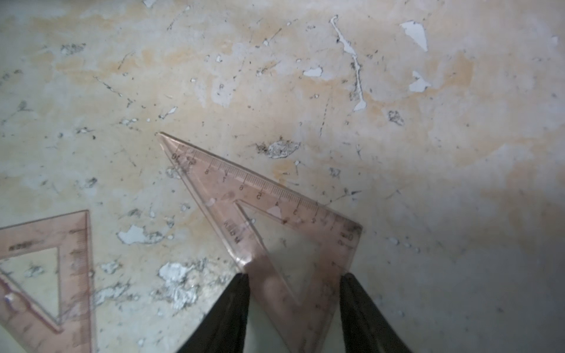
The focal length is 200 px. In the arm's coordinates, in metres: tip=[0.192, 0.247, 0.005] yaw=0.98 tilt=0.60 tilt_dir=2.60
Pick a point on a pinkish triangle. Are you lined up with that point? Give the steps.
Pinkish triangle: at (73, 244)
Where the gripper would land, going straight down: (292, 284)
Offset right in the picture ~ -0.113 m
Offset up in the picture ~ 0.017 m
Picture right, in the arm's axes = (cos(yaw), sin(yaw)) = (cos(0.98), sin(0.98)) = (0.557, 0.830)
Picture up, in the arm's axes = (-sin(yaw), cos(yaw)) = (-0.830, 0.557)
Move = offset right * picture right + offset up * picture up = -0.113 * (0.557, 0.830) + 0.017 * (-0.830, 0.557) = (-0.077, -0.084) m
Goal = tip + move = (0.192, 0.247) + (-0.077, -0.084) = (0.115, 0.163) m
Length of the move = sqrt((-0.077)**2 + (-0.084)**2) = 0.114 m
Lined up (within 0.02 m)? 0.114 >= 0.02, so no
